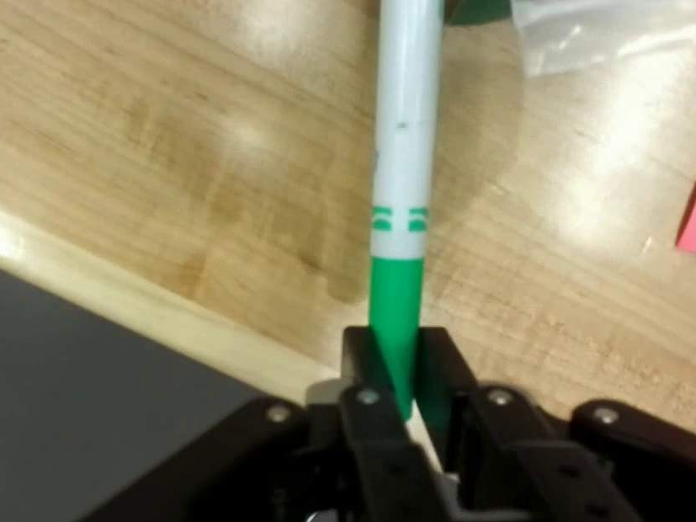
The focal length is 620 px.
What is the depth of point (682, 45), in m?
0.18
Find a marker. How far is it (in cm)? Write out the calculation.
Position in the image: (408, 144)
Edges: (373, 206), (427, 209)
Size in pixels = sqrt((427 - 373)^2 + (209 - 206)^2) = 54 px
True size ≈ 1.4 cm
Distance from the camera = focal length * true size / size in pixels = 620 * 1.4 / 54 = 16.1 cm
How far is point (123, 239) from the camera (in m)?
0.21
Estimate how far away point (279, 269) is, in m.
0.21
